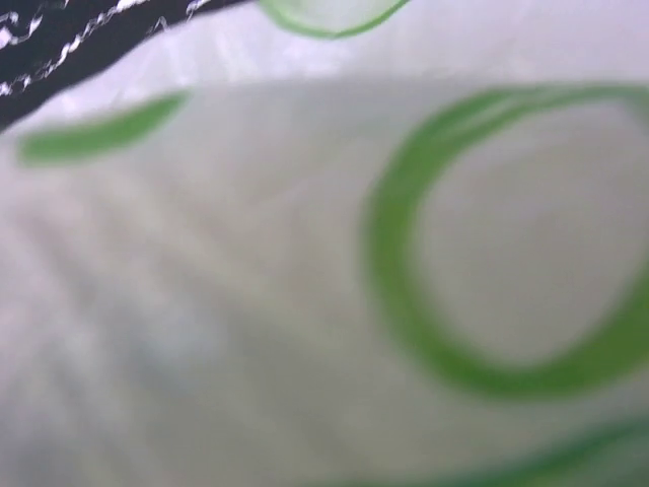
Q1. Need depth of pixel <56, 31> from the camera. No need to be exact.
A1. 29 centimetres.

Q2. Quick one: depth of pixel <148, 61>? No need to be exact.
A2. 27 centimetres.

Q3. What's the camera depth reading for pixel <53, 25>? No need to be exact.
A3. 29 centimetres.

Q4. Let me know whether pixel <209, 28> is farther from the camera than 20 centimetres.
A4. Yes.

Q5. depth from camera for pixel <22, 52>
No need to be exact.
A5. 29 centimetres.

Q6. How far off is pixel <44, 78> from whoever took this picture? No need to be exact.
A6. 29 centimetres.

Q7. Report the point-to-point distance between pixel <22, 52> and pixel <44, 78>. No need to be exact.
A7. 3 centimetres.

